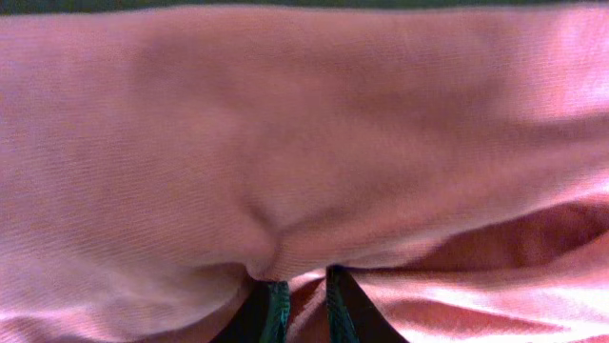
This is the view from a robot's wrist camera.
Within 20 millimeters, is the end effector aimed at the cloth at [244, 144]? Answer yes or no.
No
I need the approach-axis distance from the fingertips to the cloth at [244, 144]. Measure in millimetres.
5 millimeters
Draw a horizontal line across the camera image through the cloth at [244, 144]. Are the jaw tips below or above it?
Below
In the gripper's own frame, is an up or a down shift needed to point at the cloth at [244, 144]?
Up
